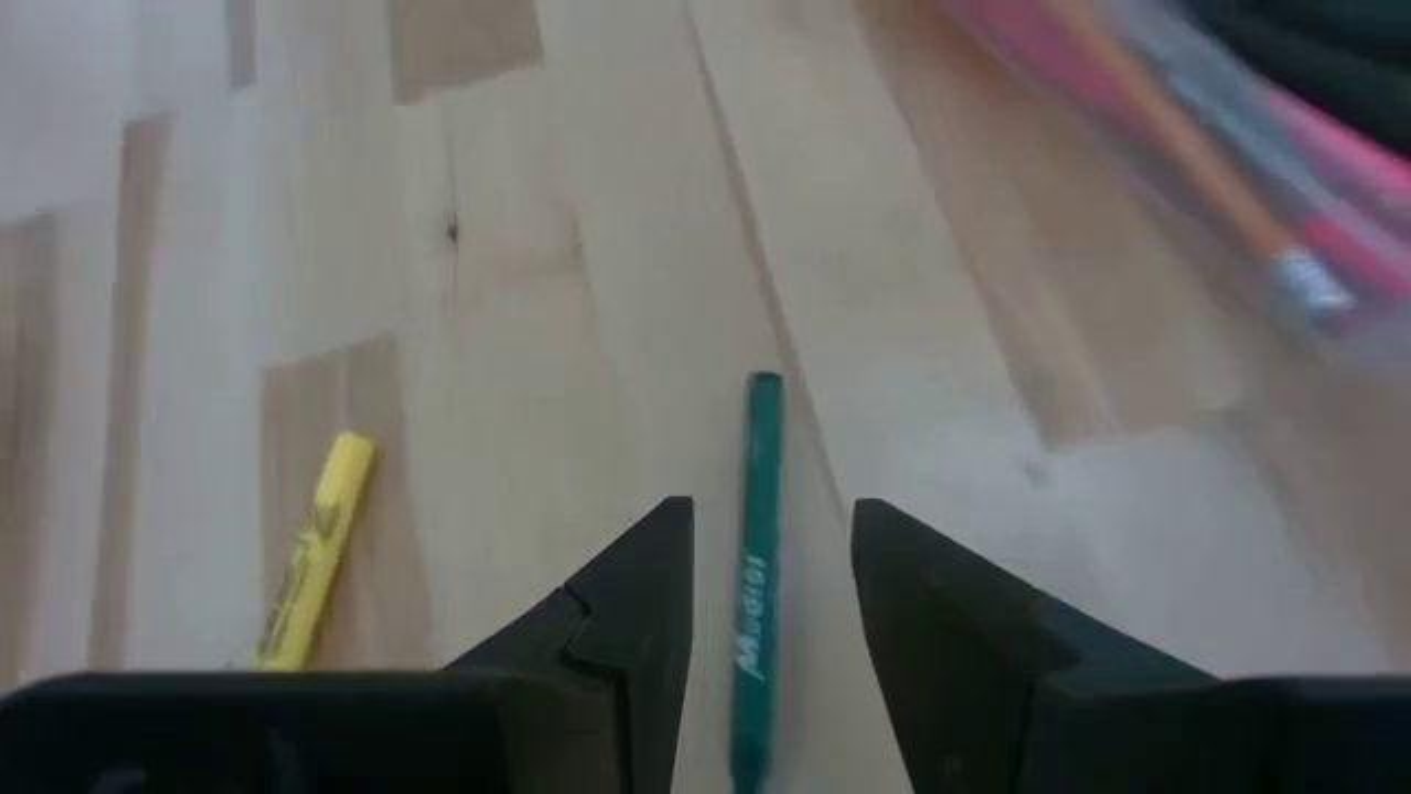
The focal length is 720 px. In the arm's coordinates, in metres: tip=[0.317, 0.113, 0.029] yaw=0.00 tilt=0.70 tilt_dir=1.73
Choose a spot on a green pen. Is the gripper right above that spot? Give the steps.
Green pen: pixel (755, 578)
Spot straight below the gripper: (788, 559)
Gap right in the picture: about -0.007 m
Gap up in the picture: about -0.004 m
Picture right, in the arm's axes = (cos(yaw), sin(yaw)) = (cos(0.00), sin(0.00)) = (1.000, 0.000)
Picture up, in the arm's axes = (-sin(yaw), cos(yaw)) = (0.000, 1.000)
Move = gap right * picture right + gap up * picture up = -0.007 * (1.000, 0.000) + (-0.004) * (0.000, 1.000) = (-0.007, -0.004) m
New position = tip + move = (0.317, 0.113) + (-0.007, -0.004) = (0.310, 0.109) m
Distance to move = sqrt((-0.007)^2 + (-0.004)^2) = 0.008 m
Lined up (within 0.02 m)? 0.008 < 0.02, so yes
